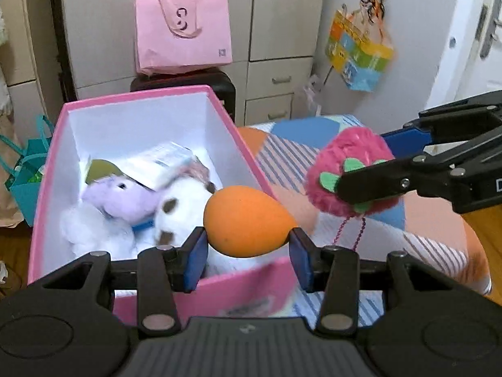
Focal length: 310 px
1. Which side of the image would the orange egg at pixel (245, 223) move toward on its way to the purple plush at pixel (121, 197), the left or the right?
left
2. Does the orange egg at pixel (245, 223) have a width below 7 cm?
yep
3. When the pink bag at pixel (182, 31) is the comparison point, does the purple plush at pixel (121, 197) sit farther from the camera or closer to it?
closer
